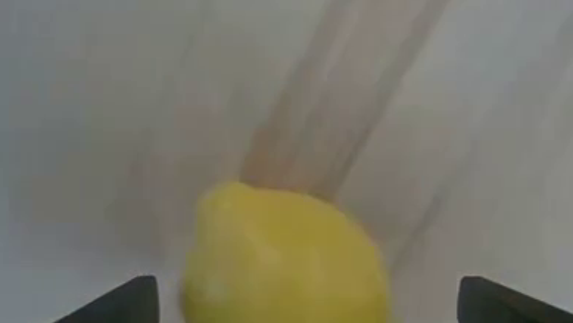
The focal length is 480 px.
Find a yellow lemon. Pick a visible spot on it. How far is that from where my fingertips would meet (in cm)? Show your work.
Where the fingertips would meet: pixel (313, 310), depth ~ 10.9 cm
Yellow lemon: pixel (286, 280), depth ~ 9.2 cm
Ahead = object depth - fingertip depth = 9.2 - 10.9 = -1.7 cm
Right of the fingertips ~ -0.7 cm
Down from the fingertips ~ -0.8 cm
Total distance = sqrt(ahead**2 + right**2 + down**2) = sqrt((-1.7)**2 + (-0.7)**2 + (-0.8)**2) = 2.0 cm
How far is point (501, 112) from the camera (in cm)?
11.8
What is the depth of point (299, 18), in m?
0.104
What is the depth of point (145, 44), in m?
0.102
